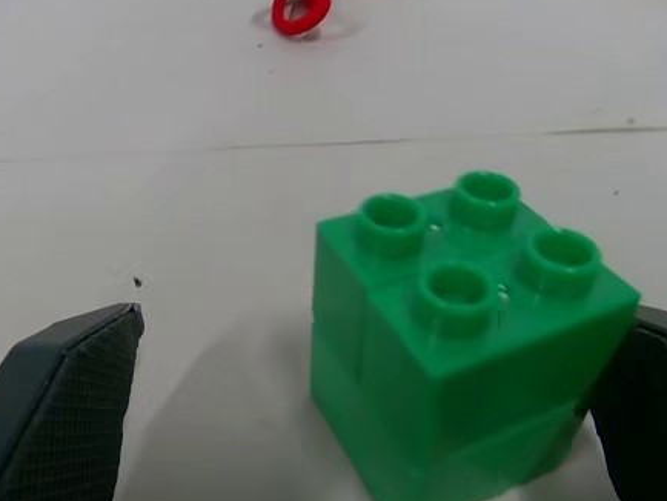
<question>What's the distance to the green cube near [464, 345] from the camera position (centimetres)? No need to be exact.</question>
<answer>7 cm</answer>
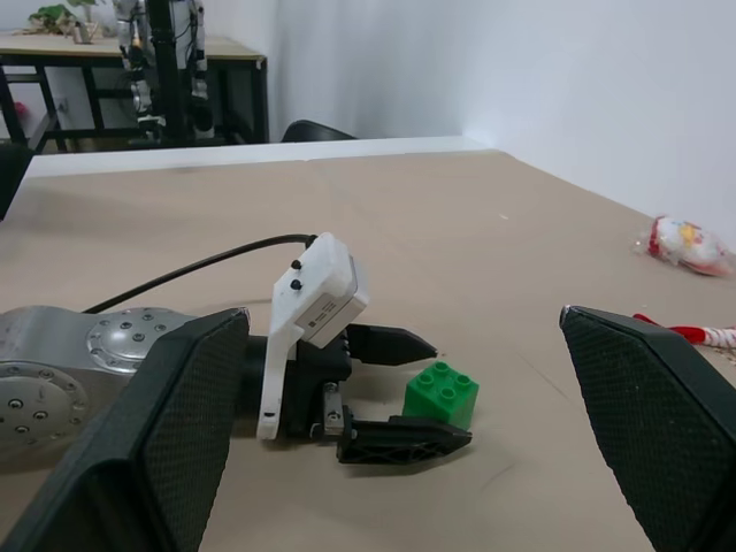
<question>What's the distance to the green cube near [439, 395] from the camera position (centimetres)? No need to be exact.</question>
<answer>24 cm</answer>
